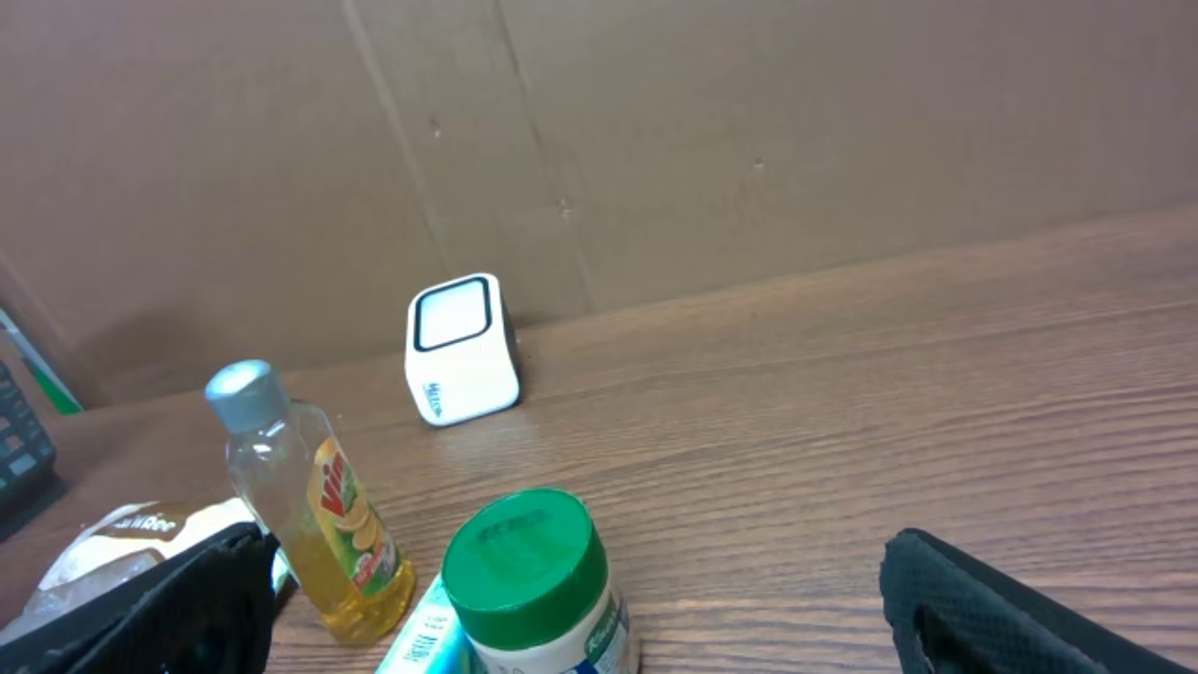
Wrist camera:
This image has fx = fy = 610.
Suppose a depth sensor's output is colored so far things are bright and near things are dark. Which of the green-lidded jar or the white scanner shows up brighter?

the white scanner

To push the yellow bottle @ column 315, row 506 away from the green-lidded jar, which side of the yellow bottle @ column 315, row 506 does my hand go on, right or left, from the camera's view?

right

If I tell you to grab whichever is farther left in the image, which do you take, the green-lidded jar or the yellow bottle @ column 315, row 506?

the yellow bottle

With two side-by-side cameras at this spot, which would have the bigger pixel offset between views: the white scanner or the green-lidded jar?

the green-lidded jar

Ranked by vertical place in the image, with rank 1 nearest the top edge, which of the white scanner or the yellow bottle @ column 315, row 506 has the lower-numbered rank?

the white scanner

